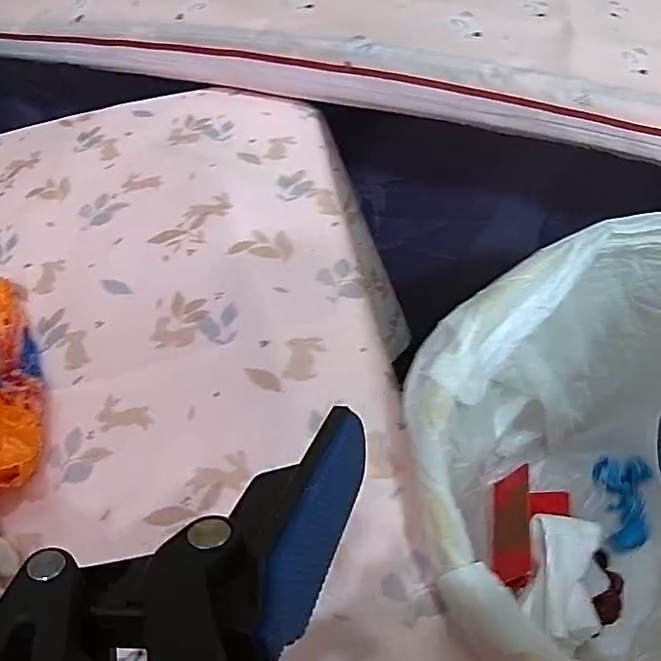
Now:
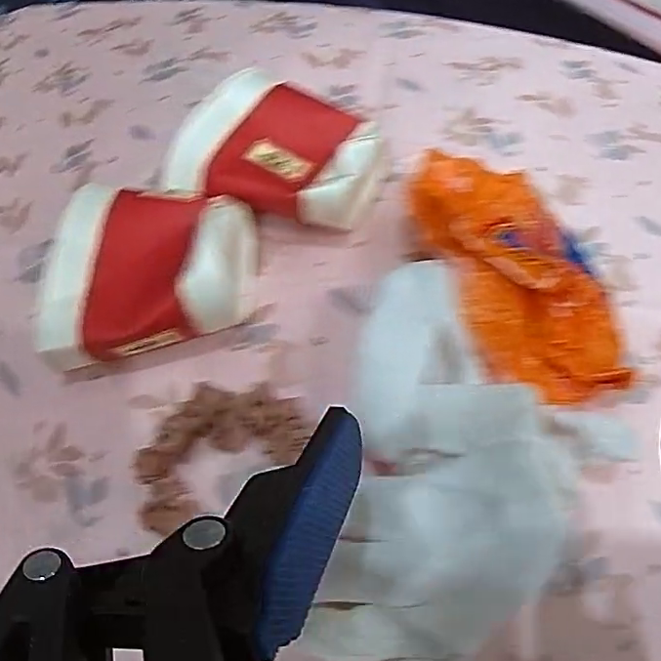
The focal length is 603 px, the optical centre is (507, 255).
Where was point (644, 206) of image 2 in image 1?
[115, 266]
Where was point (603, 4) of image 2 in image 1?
[123, 56]
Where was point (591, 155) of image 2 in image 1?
[77, 230]
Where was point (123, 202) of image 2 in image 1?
out of view
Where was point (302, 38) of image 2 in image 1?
out of view
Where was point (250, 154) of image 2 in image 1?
out of view
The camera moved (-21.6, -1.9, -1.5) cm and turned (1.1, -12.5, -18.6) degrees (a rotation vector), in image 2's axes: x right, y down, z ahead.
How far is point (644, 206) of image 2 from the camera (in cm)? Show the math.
In image 1: (115, 266)
Lens distortion: too large to triangulate
Estimated depth ~ 32.8 cm
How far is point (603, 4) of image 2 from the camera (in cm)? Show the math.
In image 1: (123, 56)
Lens distortion: too large to triangulate
Estimated depth ~ 43.1 cm
